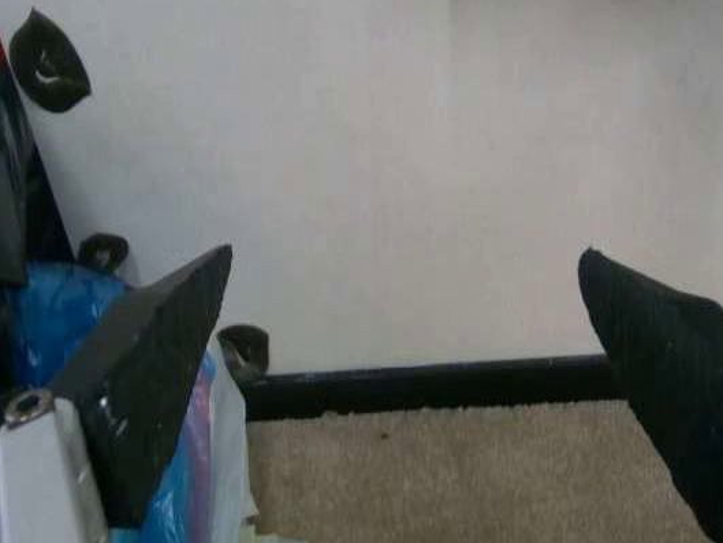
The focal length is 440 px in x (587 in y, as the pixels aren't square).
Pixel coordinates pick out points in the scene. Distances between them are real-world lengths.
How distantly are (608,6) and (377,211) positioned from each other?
24.9 centimetres

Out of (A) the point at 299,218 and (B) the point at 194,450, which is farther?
(A) the point at 299,218

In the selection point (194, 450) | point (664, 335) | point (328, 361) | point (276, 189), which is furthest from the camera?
point (328, 361)

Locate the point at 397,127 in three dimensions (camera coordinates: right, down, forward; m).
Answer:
(0.034, -0.103, 0.425)

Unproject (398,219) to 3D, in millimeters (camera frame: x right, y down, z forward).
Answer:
(38, -40, 463)

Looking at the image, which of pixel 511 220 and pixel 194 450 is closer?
pixel 194 450

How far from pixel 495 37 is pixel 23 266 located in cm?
41.6

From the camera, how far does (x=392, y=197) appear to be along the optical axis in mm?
454

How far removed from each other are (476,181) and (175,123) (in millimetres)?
297

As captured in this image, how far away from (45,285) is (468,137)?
0.388 metres

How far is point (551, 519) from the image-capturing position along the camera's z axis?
45.7 cm

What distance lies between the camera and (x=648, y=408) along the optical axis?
0.098m

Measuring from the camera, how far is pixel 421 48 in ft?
1.297

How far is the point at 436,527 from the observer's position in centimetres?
45.9

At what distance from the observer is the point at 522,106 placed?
41.5 centimetres

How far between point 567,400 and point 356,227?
316mm

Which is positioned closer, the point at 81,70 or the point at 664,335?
the point at 664,335

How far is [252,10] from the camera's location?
0.383m

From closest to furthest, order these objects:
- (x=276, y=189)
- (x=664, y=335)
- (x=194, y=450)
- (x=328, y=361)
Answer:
(x=664, y=335) < (x=194, y=450) < (x=276, y=189) < (x=328, y=361)

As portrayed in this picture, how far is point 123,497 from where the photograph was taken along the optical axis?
0.261ft

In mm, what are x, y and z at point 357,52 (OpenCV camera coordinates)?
(-4, -147, 397)

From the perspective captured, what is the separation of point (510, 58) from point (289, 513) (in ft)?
1.351

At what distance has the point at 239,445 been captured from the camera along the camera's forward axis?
1.433 feet
